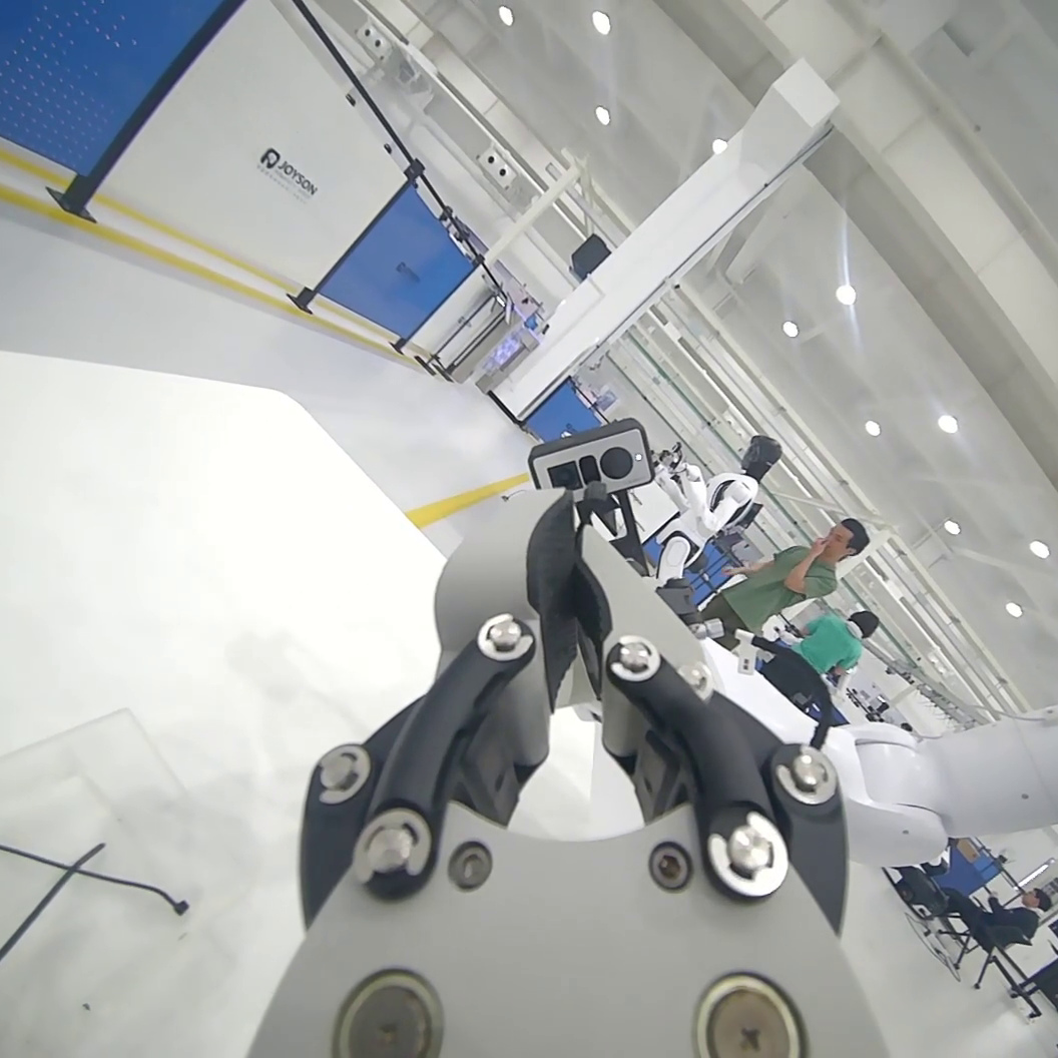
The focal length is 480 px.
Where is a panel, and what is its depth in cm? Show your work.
Pixel: (286, 174)
Opposite edges: (202, 239), (335, 80)
Size in the image = √((335 − 202)² + (239 − 80)²) = 207 px
Actual size ≈ 94.1 cm
Distance from the camera = focal length × actual size / size in the image = 480 × 94.1 / 207 = 218.2 cm
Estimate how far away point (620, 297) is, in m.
4.376
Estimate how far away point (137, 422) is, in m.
0.364
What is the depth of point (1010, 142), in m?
2.654
